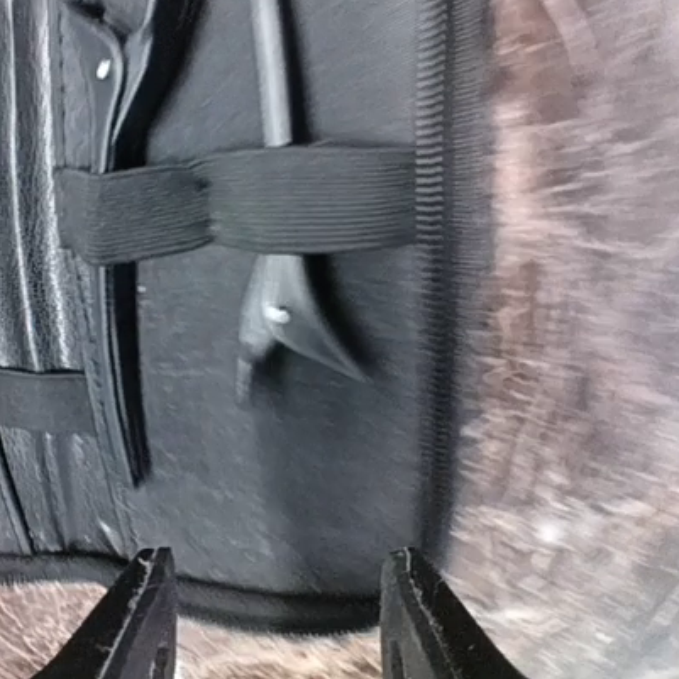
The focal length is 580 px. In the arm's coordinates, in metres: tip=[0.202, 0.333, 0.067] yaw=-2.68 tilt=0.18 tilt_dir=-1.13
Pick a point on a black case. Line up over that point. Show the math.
Black case: at (283, 491)
Spot straight below the gripper: (279, 439)
Offset right in the image ≈ 0.000 m
Offset up in the image ≈ -0.017 m
Image right, in the arm's axes = (cos(yaw), sin(yaw)) = (cos(-2.68), sin(-2.68)) = (-0.895, -0.445)
Image up, in the arm's axes = (-sin(yaw), cos(yaw)) = (0.445, -0.895)
Move = offset right · image right + offset up · image up = 0.000 · (-0.895, -0.445) + (-0.017) · (0.445, -0.895) = (-0.008, 0.015) m
Goal = tip + move = (0.202, 0.333) + (-0.008, 0.015) = (0.194, 0.348) m
Distance to move = √((-0.008)² + 0.015²) = 0.017 m
Lined up to begin with (within 0.02 m)? 0.017 < 0.02, so yes
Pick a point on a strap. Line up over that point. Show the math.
Strap: at (320, 197)
Spot straight below the gripper: (279, 439)
Offset right in the image ≈ 0.009 m
Offset up in the image ≈ 0.060 m
Image right, in the arm's axes = (cos(yaw), sin(yaw)) = (cos(-2.68), sin(-2.68)) = (-0.895, -0.445)
Image up, in the arm's axes = (-sin(yaw), cos(yaw)) = (0.445, -0.895)
Move = offset right · image right + offset up · image up = 0.009 · (-0.895, -0.445) + 0.060 · (0.445, -0.895) = (0.019, -0.058) m
Goal = tip + move = (0.202, 0.333) + (0.019, -0.058) = (0.221, 0.275) m
Distance to move = √(0.019² + (-0.058)²) = 0.061 m
Lined up to begin with (within 0.02 m)? 0.061 ≥ 0.02, so no
